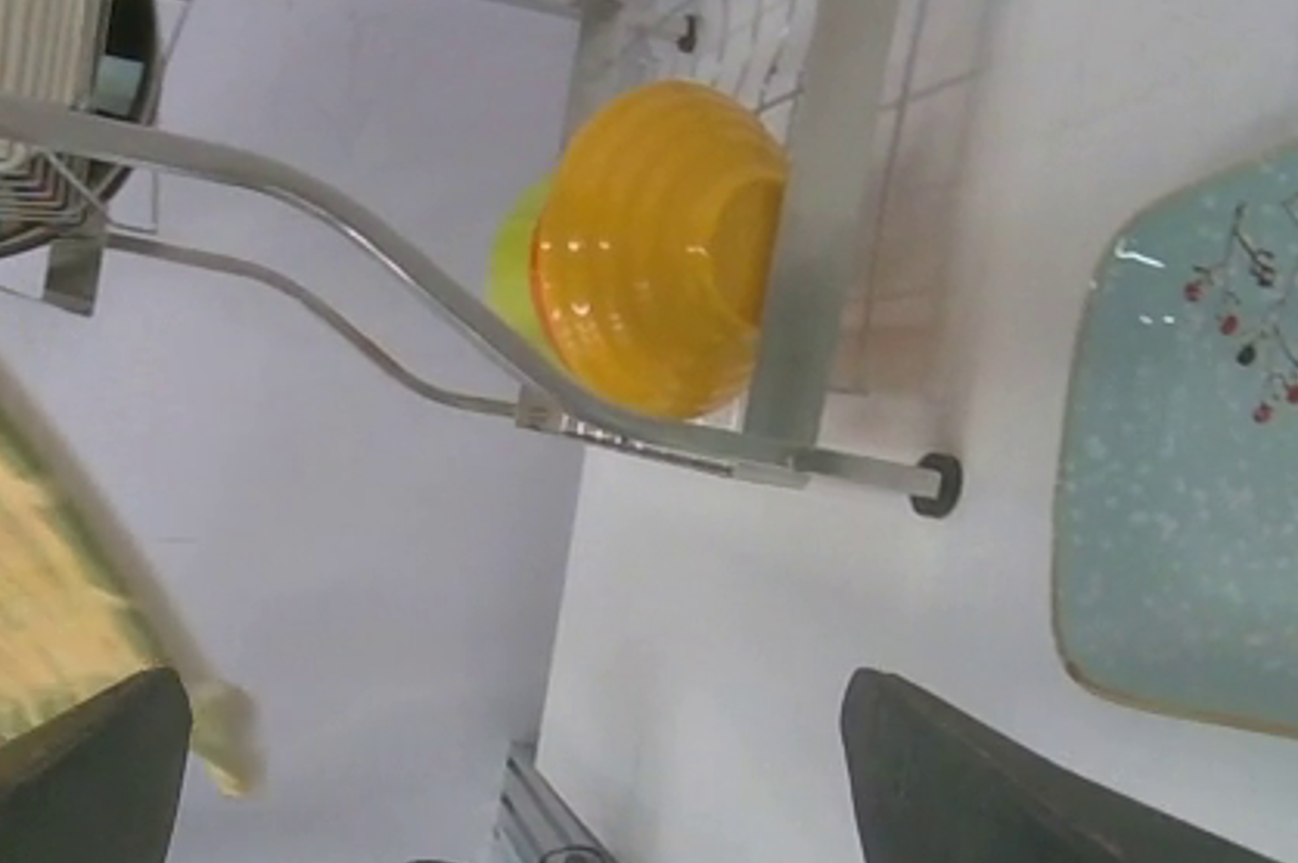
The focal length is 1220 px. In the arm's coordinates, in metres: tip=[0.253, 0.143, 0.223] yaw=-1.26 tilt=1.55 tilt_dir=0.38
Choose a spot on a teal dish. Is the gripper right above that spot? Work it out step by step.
Teal dish: at (1284, 448)
Going straight down, the gripper lands: right of the picture
Error right in the picture ≈ -0.034 m
Error up in the picture ≈ 0.115 m
Picture right, in the arm's axes = (cos(yaw), sin(yaw)) = (cos(-1.26), sin(-1.26)) = (0.306, -0.952)
Picture up, in the arm's axes = (-sin(yaw), cos(yaw)) = (0.952, 0.306)
Move = error right * picture right + error up * picture up = -0.034 * (0.306, -0.952) + 0.115 * (0.952, 0.306) = (0.099, 0.068) m
New position = tip + move = (0.253, 0.143) + (0.099, 0.068) = (0.352, 0.211) m
Distance to move = sqrt(0.099^2 + 0.068^2) = 0.120 m
Lined up (within 0.02 m)? 0.120 >= 0.02, so no
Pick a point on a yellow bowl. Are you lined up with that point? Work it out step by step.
Yellow bowl: at (656, 231)
Going straight down, the gripper lands: right of the picture
Error right in the picture ≈ -0.127 m
Error up in the picture ≈ 0.259 m
Picture right, in the arm's axes = (cos(yaw), sin(yaw)) = (cos(-1.26), sin(-1.26)) = (0.306, -0.952)
Picture up, in the arm's axes = (-sin(yaw), cos(yaw)) = (0.952, 0.306)
Move = error right * picture right + error up * picture up = -0.127 * (0.306, -0.952) + 0.259 * (0.952, 0.306) = (0.208, 0.200) m
New position = tip + move = (0.253, 0.143) + (0.208, 0.200) = (0.461, 0.343) m
Distance to move = sqrt(0.208^2 + 0.200^2) = 0.289 m
Lined up (within 0.02 m)? 0.289 >= 0.02, so no
